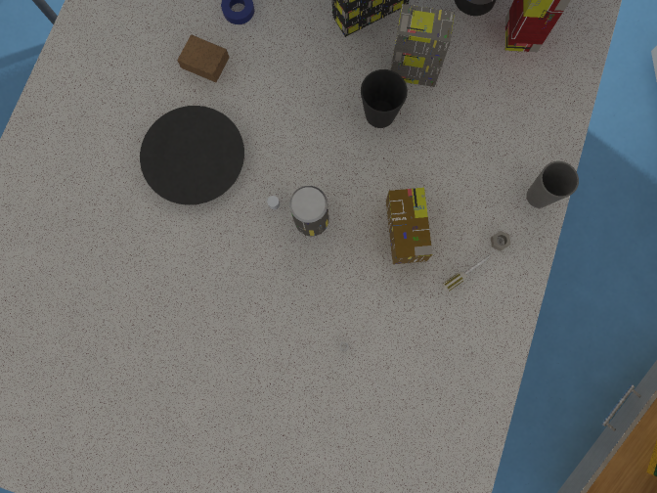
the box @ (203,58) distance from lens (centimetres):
114.0
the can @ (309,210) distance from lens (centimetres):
98.7
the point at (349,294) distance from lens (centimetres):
108.1
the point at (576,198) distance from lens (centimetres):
177.4
